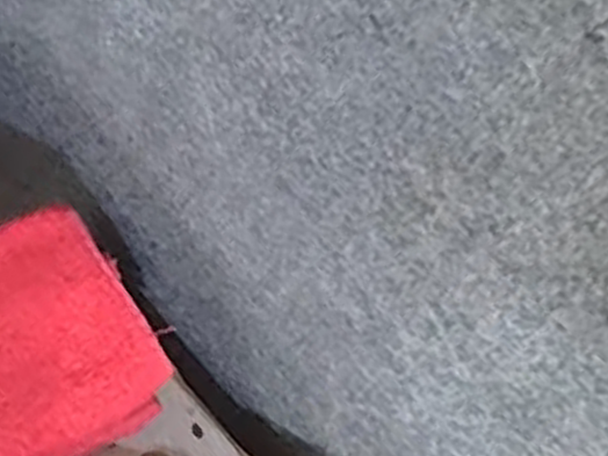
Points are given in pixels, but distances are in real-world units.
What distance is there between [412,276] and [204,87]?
4.89 inches

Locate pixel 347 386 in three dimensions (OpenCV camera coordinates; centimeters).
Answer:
(2.0, 7.8, 46.2)

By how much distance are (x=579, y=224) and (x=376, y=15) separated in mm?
90

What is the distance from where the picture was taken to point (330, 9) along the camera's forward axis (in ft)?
1.05

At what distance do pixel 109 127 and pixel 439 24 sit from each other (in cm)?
26.0

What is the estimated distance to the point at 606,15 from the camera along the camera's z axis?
25.0 cm

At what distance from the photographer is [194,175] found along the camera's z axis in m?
0.46

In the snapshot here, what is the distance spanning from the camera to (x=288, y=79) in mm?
362

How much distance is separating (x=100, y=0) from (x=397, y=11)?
0.616 ft

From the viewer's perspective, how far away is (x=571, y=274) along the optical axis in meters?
0.31

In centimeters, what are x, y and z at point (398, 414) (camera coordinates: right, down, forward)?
(4.2, 8.6, 44.0)

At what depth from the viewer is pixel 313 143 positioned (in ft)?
1.22

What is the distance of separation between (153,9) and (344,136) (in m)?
0.11

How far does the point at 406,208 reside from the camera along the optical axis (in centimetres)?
35.1

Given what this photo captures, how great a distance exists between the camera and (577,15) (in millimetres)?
255

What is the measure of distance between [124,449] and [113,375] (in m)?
0.06

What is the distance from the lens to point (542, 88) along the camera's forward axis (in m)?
0.28

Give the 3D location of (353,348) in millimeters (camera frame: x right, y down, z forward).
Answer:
(22, 56, 440)
